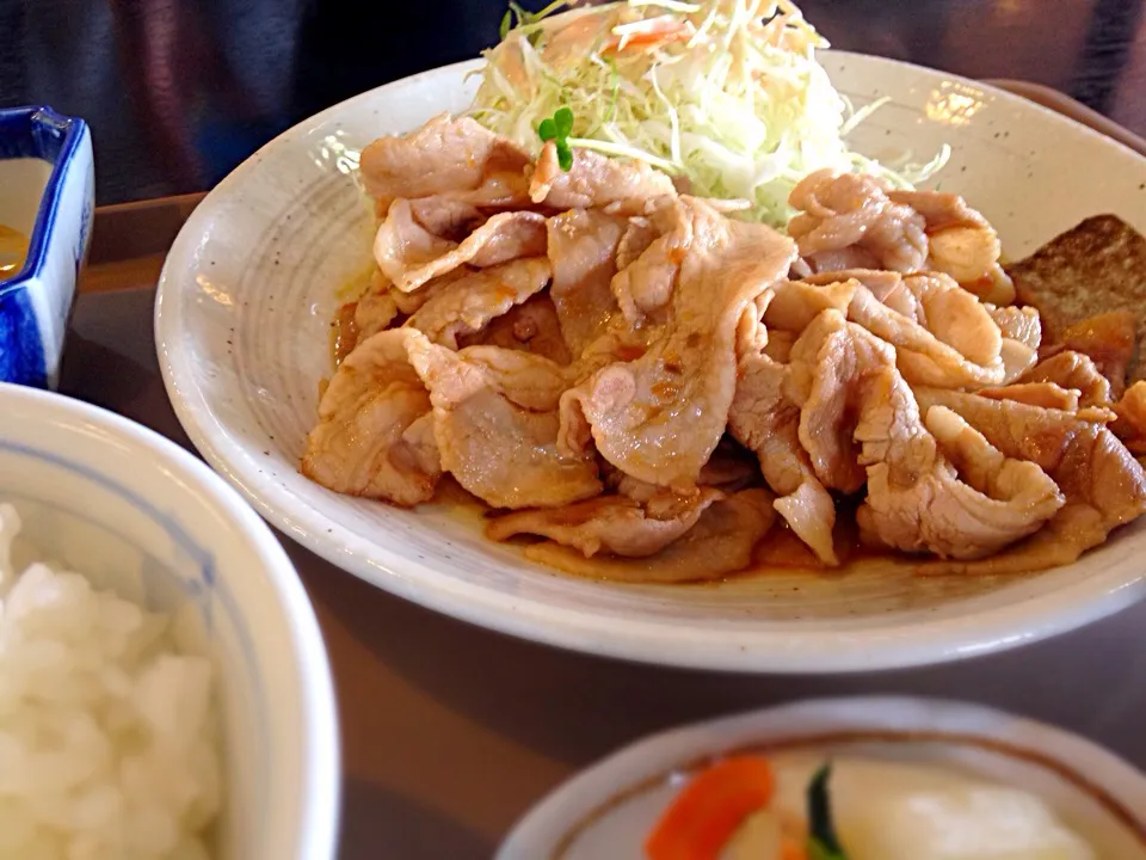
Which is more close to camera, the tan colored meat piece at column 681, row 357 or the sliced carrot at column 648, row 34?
tan colored meat piece
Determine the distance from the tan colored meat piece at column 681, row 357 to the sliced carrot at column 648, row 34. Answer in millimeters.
133
